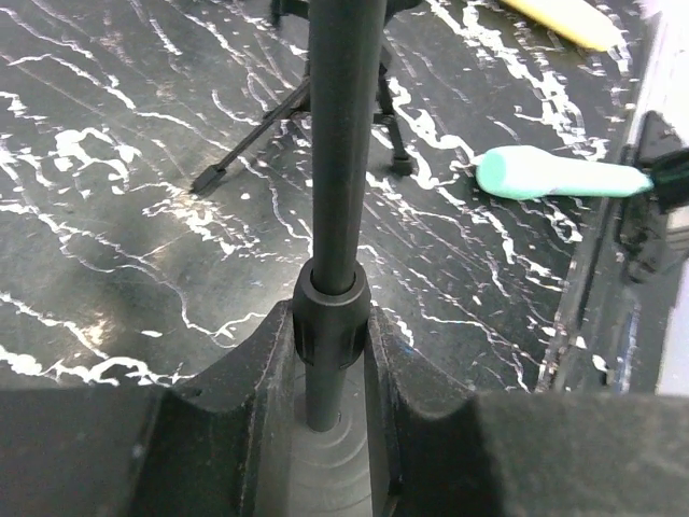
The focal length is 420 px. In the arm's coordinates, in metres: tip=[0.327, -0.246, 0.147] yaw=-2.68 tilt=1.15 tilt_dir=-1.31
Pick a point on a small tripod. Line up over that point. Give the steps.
Small tripod: at (211, 172)
Where the gripper would land: (246, 333)
Gap right in the image ≈ -0.032 m
Gap up in the image ≈ 0.092 m
Image right, in the arm's axes = (cos(yaw), sin(yaw)) = (cos(-2.68), sin(-2.68)) = (-0.895, -0.445)
Image up, in the arm's axes = (-sin(yaw), cos(yaw)) = (0.445, -0.895)
Move = gap right · image right + gap up · image up = -0.032 · (-0.895, -0.445) + 0.092 · (0.445, -0.895) = (0.070, -0.068) m
Goal = tip + move = (0.327, -0.246) + (0.070, -0.068) = (0.397, -0.314) m
Length of the move = √(0.070² + (-0.068)²) = 0.098 m
Lined up before moving (within 0.02 m)? 0.098 ≥ 0.02, so no
